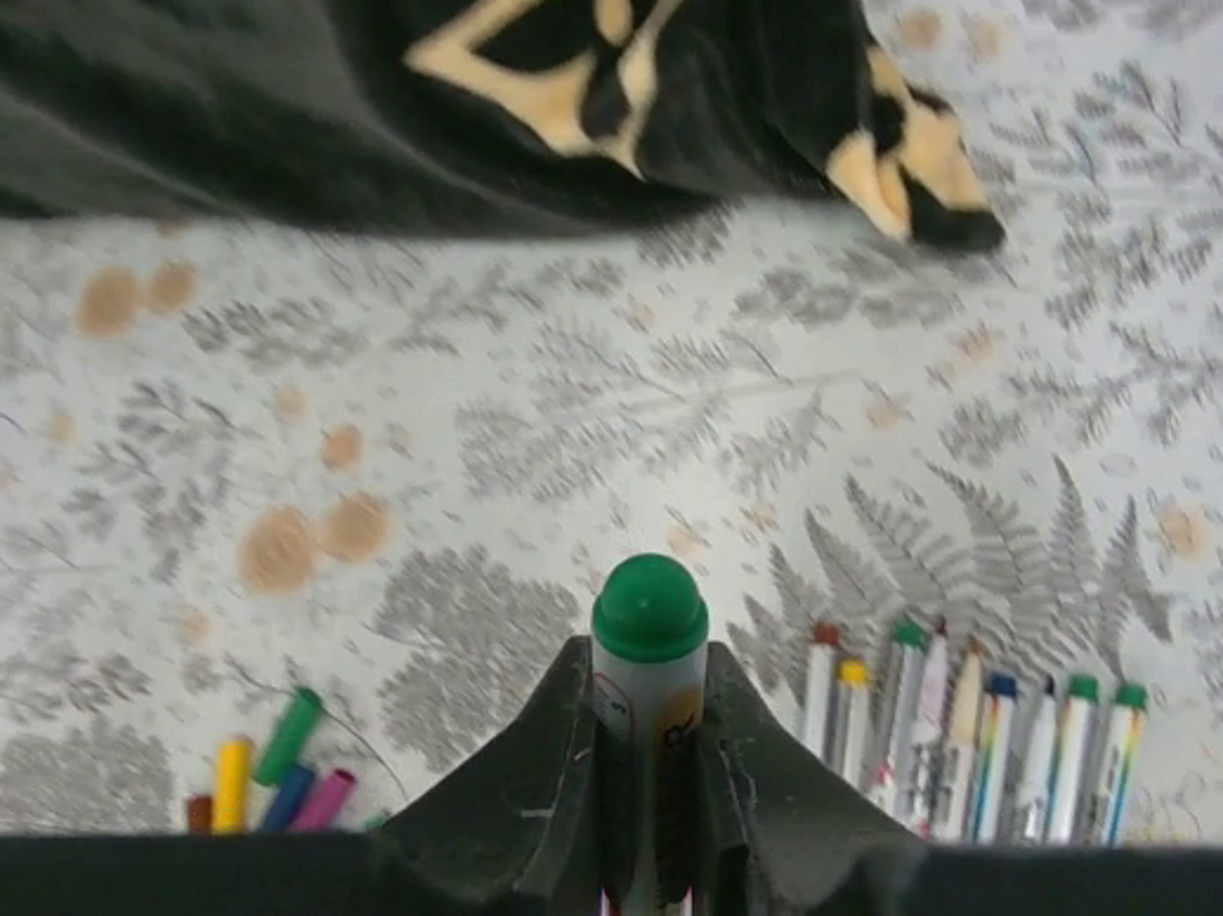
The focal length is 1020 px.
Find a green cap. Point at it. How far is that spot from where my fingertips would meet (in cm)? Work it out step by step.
Where the fingertips would meet: pixel (651, 666), depth ≈ 14.9 cm
Green cap: pixel (650, 612), depth ≈ 11.5 cm
Forward = object depth - fingertip depth = 11.5 - 14.9 = -3.4 cm
Right of the fingertips ≈ 0.0 cm
Down from the fingertips ≈ -1.0 cm
Distance = sqrt(forward^2 + right^2 + down^2) = sqrt((-3.4)^2 + 0.0^2 + (-1.0)^2) = 3.5 cm
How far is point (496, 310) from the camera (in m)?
0.439
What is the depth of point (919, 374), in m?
0.375
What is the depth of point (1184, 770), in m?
0.321
